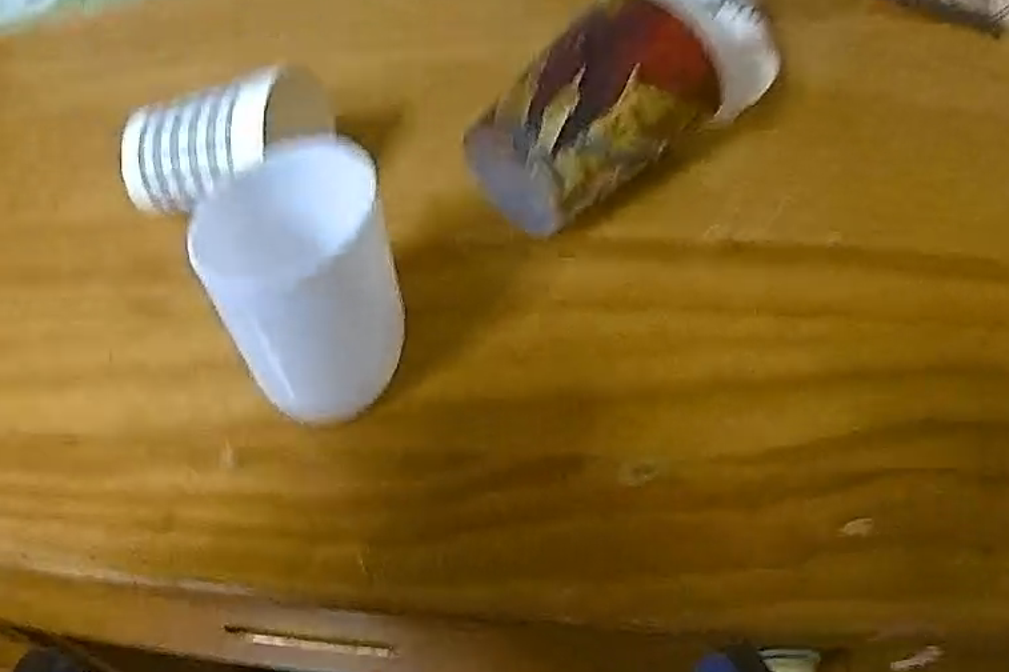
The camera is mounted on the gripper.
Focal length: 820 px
Query: Tell me the width of the plain white cup at (311, 230) in the real world. Report lengths in centimeters.
Result: 6.0
Query: I'd like the distance from the camera to the plain white cup at (311, 230). Report lengths in centimeters.
Result: 26.7
